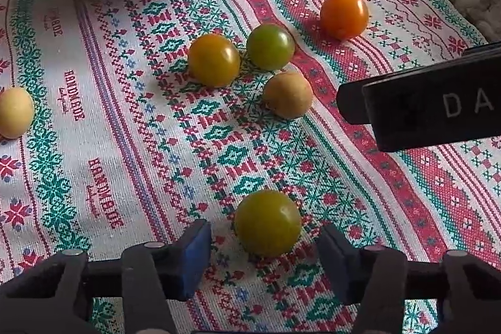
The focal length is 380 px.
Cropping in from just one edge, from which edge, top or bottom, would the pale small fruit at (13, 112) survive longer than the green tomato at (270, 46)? Top.
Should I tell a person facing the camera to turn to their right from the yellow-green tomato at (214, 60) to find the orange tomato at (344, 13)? No.
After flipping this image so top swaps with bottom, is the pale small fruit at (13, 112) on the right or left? Left.
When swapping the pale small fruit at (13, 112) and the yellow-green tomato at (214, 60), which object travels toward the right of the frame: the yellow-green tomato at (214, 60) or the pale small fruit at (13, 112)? The pale small fruit.
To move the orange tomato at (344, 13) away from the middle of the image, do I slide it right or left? Right.
